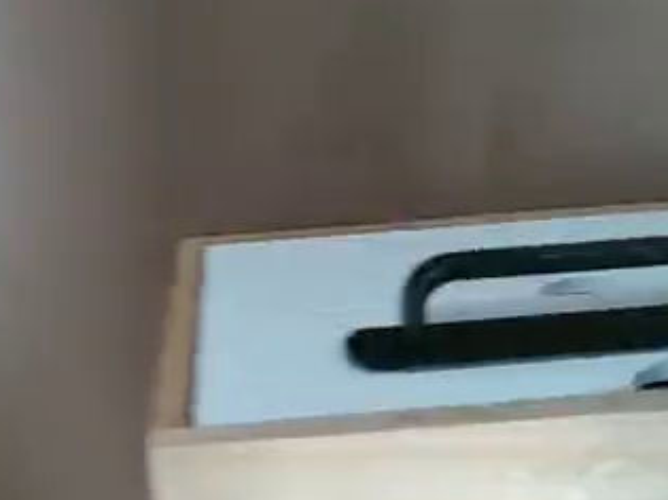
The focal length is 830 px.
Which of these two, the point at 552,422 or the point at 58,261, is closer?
the point at 552,422

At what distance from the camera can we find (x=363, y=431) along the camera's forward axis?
9.42 inches

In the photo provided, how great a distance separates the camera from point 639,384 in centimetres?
26.2

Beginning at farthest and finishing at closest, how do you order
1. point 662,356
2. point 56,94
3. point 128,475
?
point 128,475
point 56,94
point 662,356

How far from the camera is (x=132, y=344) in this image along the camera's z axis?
0.448 meters

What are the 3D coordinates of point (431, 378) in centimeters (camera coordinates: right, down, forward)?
(3.1, 4.2, 27.0)

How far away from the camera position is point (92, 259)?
430 mm

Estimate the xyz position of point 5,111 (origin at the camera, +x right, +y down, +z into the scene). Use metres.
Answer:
(-0.165, -0.070, 0.401)

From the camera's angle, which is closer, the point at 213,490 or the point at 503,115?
the point at 213,490

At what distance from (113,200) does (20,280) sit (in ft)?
0.227

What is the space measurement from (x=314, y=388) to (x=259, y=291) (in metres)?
0.095

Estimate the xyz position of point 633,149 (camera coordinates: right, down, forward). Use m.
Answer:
(0.153, -0.051, 0.447)

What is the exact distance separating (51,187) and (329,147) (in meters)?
0.145

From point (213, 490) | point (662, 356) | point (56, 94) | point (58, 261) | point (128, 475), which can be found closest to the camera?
point (213, 490)

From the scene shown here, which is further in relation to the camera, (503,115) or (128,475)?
(128,475)

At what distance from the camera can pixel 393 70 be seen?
1.376 feet

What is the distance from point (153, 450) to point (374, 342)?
8.6cm

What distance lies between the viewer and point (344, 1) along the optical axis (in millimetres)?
406

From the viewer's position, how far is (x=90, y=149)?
41.2 centimetres

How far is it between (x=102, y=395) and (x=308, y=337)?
204 millimetres

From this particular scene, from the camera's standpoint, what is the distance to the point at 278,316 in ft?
1.058

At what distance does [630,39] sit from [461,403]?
25.4 cm

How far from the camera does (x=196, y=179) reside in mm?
424
